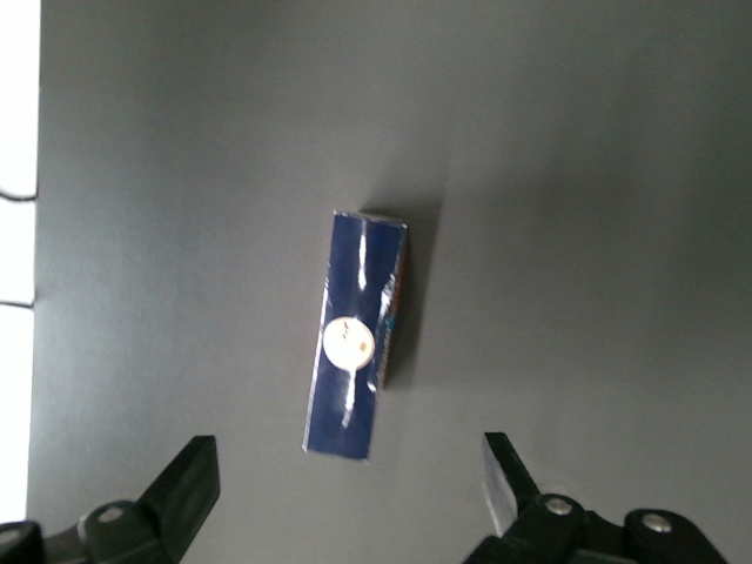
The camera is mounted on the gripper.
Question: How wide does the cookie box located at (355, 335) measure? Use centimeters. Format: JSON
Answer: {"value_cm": 4.3}

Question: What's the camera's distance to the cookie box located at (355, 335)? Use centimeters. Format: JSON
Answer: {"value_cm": 26.6}

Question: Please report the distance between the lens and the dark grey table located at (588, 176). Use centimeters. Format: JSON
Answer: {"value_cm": 36.0}

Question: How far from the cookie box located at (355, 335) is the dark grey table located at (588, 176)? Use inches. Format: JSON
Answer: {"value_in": 9.2}

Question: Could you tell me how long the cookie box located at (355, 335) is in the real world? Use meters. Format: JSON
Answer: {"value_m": 0.148}

